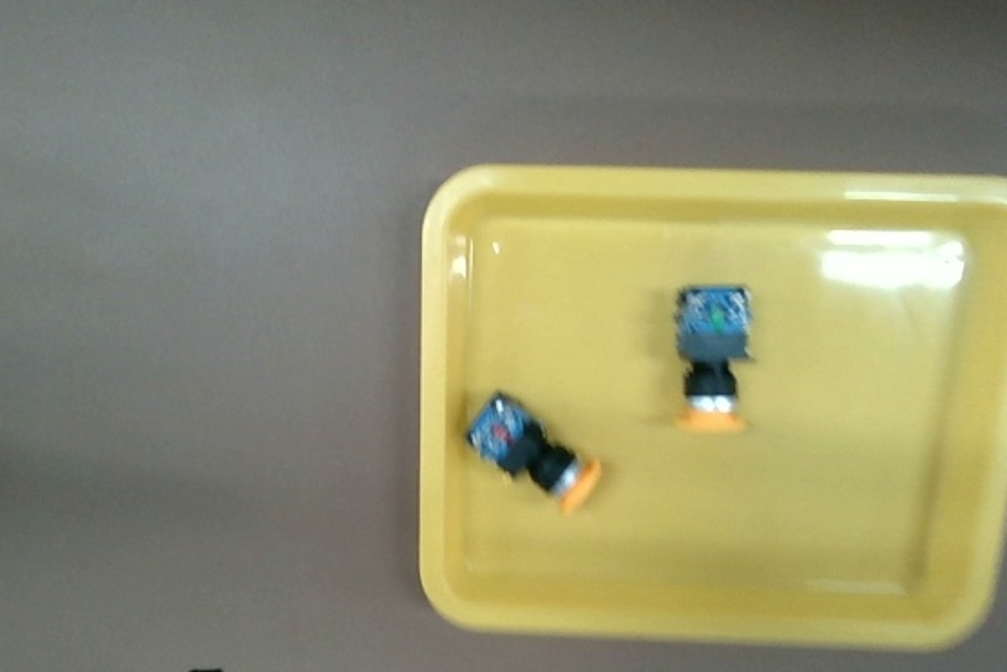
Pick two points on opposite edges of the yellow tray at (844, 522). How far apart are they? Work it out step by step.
Real size ≈ 26.5 cm
Opposite edges: (730, 638), (740, 172)
Size in the image = √((740 - 730)² + (638 - 172)²) = 466 px
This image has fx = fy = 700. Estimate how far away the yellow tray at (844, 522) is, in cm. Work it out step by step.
Distance from the camera = focal length · real size / size in the image = 700 · 26.5 / 466 = 39.8 cm
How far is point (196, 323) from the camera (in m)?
0.42
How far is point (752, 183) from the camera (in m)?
0.36
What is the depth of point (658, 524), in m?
0.43
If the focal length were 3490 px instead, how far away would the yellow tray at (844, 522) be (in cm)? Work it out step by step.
Distance from the camera = focal length · real size / size in the image = 3490 · 26.5 / 466 = 198.5 cm
